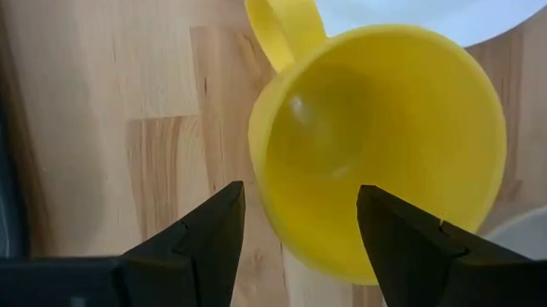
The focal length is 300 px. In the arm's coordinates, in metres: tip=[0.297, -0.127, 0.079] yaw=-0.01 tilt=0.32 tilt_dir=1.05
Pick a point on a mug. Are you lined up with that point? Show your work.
Mug: pixel (403, 134)
Going straight down, the gripper lands at: (269, 162)
Error right in the picture ≈ 0.060 m
Error up in the picture ≈ 0.020 m
Picture right, in the arm's axes = (cos(yaw), sin(yaw)) = (cos(-0.01), sin(-0.01)) = (1.000, -0.010)
Picture up, in the arm's axes = (-sin(yaw), cos(yaw)) = (0.010, 1.000)
Move = error right × picture right + error up × picture up = 0.060 × (1.000, -0.010) + 0.020 × (0.010, 1.000) = (0.060, 0.019) m
New position = tip + move = (0.297, -0.127) + (0.060, 0.019) = (0.357, -0.108) m
Distance to move = √(0.060² + 0.019²) = 0.063 m
Lined up (within 0.02 m)? 0.063 ≥ 0.02, so no
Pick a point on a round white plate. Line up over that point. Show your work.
Round white plate: pixel (469, 5)
Going straight down, the gripper lands at: (269, 162)
Error right in the picture ≈ 0.129 m
Error up in the picture ≈ 0.101 m
Picture right, in the arm's axes = (cos(yaw), sin(yaw)) = (cos(-0.01), sin(-0.01)) = (1.000, -0.010)
Picture up, in the arm's axes = (-sin(yaw), cos(yaw)) = (0.010, 1.000)
Move = error right × picture right + error up × picture up = 0.129 × (1.000, -0.010) + 0.101 × (0.010, 1.000) = (0.130, 0.100) m
New position = tip + move = (0.297, -0.127) + (0.130, 0.100) = (0.427, -0.027) m
Distance to move = √(0.130² + 0.100²) = 0.164 m
Lined up before the move (within 0.02 m)? 0.164 ≥ 0.02, so no
